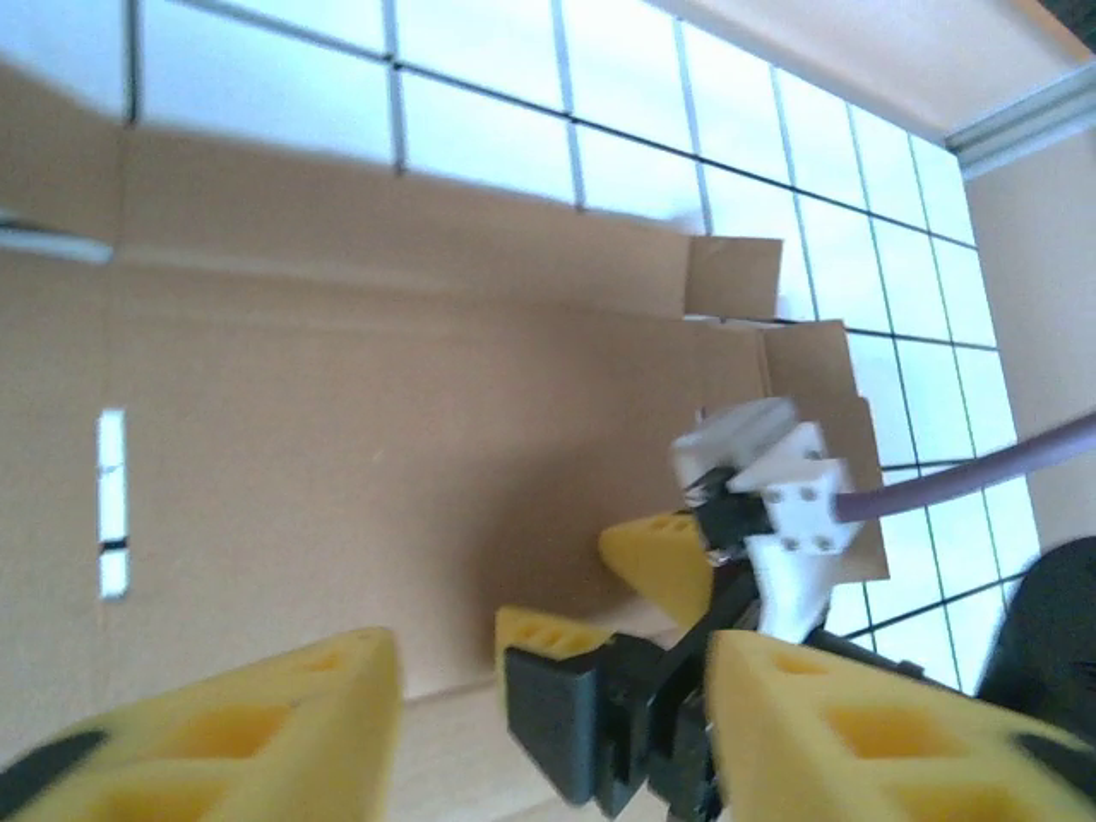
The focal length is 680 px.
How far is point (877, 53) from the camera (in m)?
0.549
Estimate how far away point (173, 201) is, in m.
0.236
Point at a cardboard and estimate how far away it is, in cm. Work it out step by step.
Pixel: (398, 393)
Edge pixels: (376, 168), (450, 690)
Size in the image = sqrt((450 - 376)^2 + (690 - 168)^2) = 527 px
Physical size: about 21.5 cm
Distance = focal length * physical size / size in the image = 680 * 21.5 / 527 = 27.7 cm
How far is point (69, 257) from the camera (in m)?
0.215
